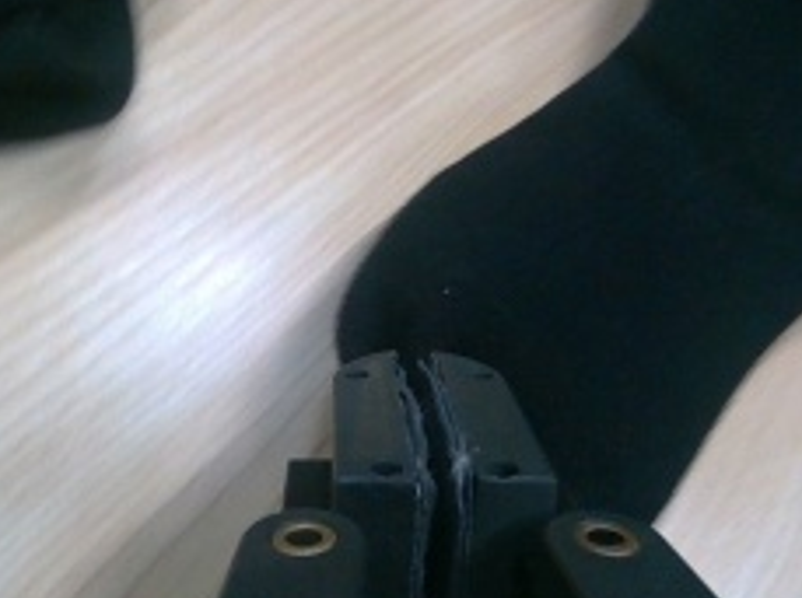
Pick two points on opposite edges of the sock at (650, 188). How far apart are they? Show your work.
True size: about 8.4 cm
Edge pixels: (551, 103), (796, 312)
Size in the image = sqrt((796 - 551)^2 + (312 - 103)^2) = 322 px
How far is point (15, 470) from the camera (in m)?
0.13
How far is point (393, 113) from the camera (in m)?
0.20
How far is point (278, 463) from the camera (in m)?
0.14
